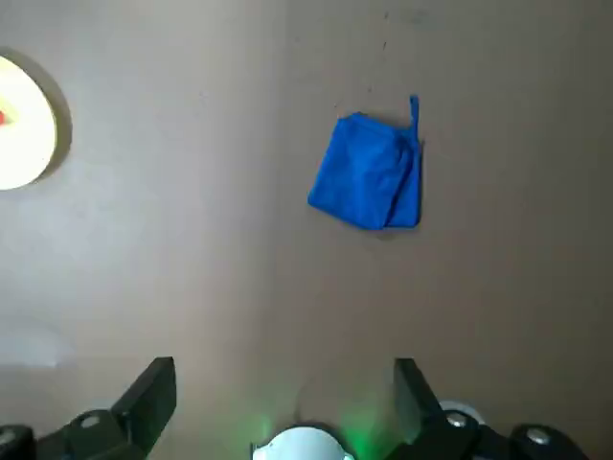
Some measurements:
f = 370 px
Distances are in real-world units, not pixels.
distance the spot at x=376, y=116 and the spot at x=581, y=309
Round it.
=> 47 cm
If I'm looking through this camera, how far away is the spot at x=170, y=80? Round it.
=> 51 cm
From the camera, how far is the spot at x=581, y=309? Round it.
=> 61 cm
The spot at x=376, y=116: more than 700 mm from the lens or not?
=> no
